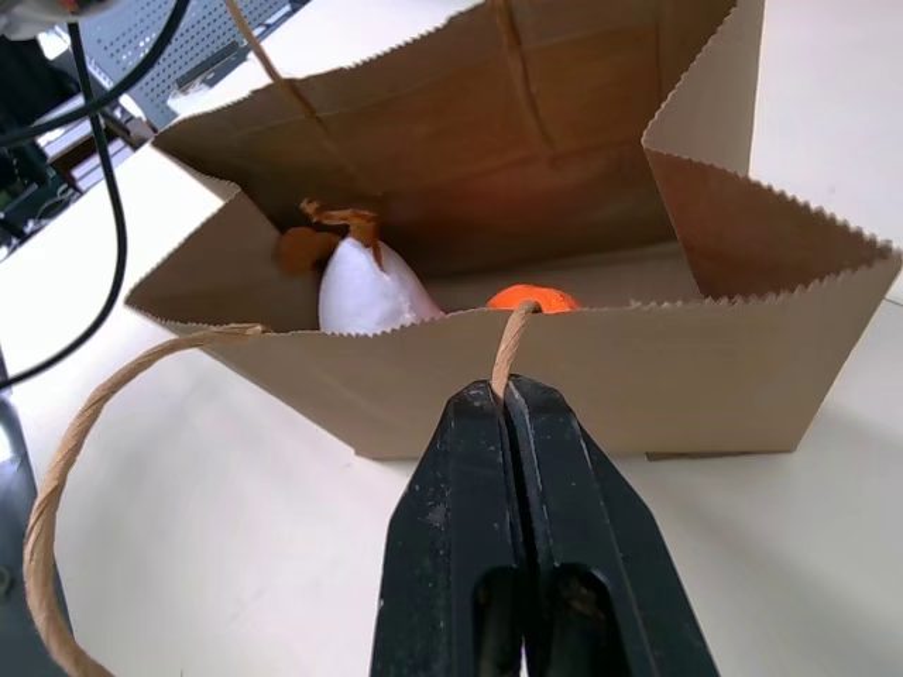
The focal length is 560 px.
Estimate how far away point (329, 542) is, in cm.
26.0
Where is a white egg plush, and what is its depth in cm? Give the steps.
Position in the image: (364, 296)
Endpoints: (320, 285), (422, 285)
Size in the image = 422 - 320 = 102 px
Actual size ~ 5.0 cm
Distance = focal length * actual size / size in the image = 560 * 5.0 / 102 = 27.5 cm
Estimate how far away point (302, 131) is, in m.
0.251
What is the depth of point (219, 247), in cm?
24.8
